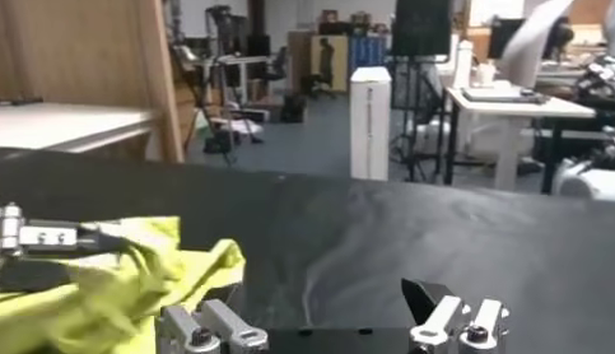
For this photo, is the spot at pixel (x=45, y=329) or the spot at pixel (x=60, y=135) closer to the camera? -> It looks like the spot at pixel (x=45, y=329) is nearer.
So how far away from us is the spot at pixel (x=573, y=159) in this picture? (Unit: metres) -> Somewhere near 2.685 metres.
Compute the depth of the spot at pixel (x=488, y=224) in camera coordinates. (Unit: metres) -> 0.492 metres, roughly.
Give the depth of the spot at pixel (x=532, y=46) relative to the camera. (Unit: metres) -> 2.174 metres or so.
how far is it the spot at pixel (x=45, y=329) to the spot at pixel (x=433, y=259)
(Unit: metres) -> 0.330 metres
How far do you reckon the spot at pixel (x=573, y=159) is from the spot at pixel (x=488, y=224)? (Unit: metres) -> Roughly 2.658 metres.
